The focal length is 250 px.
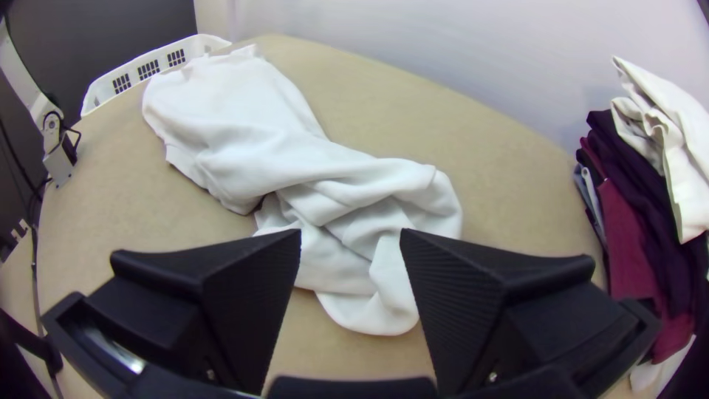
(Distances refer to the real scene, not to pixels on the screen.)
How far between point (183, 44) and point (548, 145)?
4.137 feet

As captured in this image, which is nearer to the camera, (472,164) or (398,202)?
(398,202)

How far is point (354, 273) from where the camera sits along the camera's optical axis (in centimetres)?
15.5

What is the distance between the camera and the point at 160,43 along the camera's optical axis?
1.05 m

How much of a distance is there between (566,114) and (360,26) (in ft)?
1.70

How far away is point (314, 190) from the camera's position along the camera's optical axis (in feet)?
0.53

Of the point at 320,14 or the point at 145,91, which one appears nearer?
the point at 145,91

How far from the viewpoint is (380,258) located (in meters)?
0.14

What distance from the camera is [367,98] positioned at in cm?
39.1

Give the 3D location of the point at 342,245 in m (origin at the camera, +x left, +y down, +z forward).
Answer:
(0.008, 0.049, 0.157)

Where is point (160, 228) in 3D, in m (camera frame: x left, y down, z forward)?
(0.194, 0.059, 0.193)

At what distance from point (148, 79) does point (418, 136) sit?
0.69 meters

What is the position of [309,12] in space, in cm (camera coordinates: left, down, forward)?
(13.9, -47.4, 65.0)

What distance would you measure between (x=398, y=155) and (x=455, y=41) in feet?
1.08

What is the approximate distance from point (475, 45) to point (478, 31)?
3.0cm

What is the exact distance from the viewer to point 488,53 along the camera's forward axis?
1.345ft

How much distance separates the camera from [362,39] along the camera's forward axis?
1.927 ft

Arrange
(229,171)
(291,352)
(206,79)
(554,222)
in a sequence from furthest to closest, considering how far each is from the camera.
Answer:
(206,79) > (554,222) > (229,171) > (291,352)

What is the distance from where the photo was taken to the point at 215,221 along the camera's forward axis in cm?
20.8

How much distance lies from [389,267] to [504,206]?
0.584 ft

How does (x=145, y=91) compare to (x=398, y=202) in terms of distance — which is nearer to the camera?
(x=398, y=202)

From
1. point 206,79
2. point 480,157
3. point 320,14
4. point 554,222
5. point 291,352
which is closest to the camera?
point 291,352

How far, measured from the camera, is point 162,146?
0.931 ft
